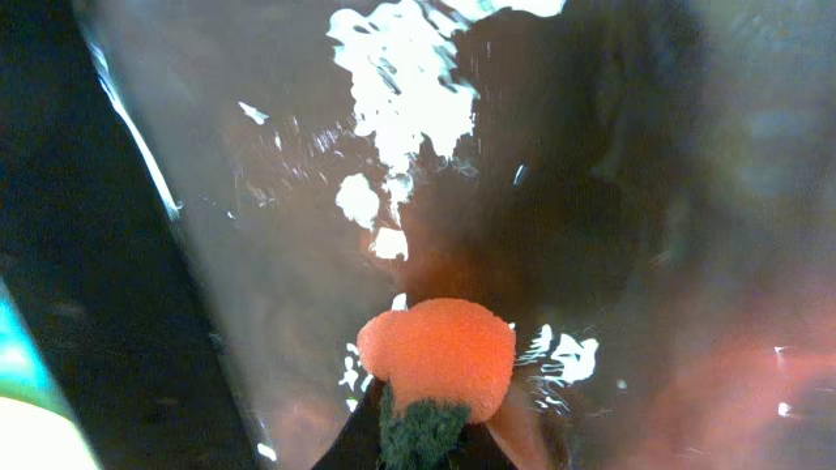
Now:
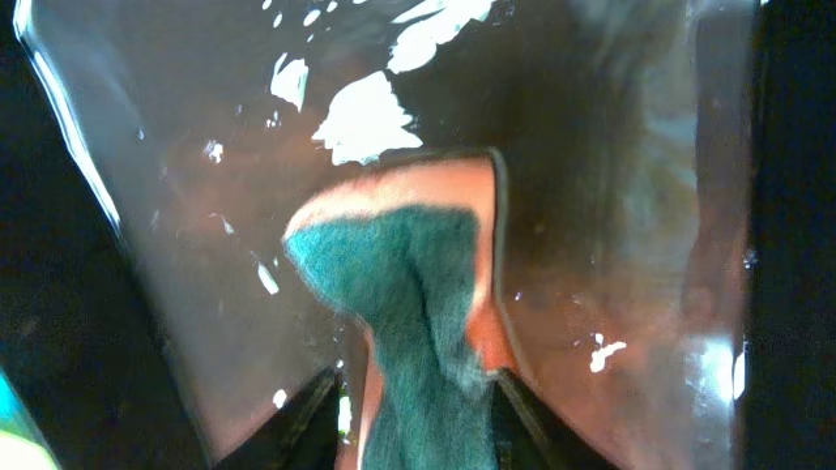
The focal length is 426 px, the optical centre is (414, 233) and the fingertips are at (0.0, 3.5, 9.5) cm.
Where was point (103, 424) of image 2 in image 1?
[147, 419]
